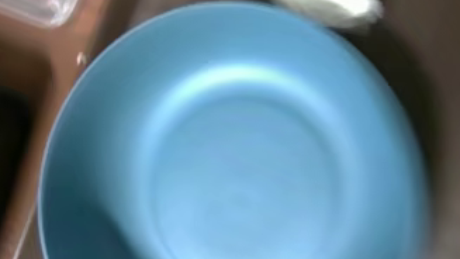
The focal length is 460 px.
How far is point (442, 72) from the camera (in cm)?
25.2
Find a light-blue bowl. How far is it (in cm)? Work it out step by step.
Position in the image: (234, 187)
Endpoints: (40, 196), (425, 196)
Apparent size = 425 - 40 = 385 px
True size: about 21.0 cm
Depth = focal length * true size / apparent size = 460 * 21.0 / 385 = 25.1 cm
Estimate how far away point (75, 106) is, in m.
0.25
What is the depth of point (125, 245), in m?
0.27
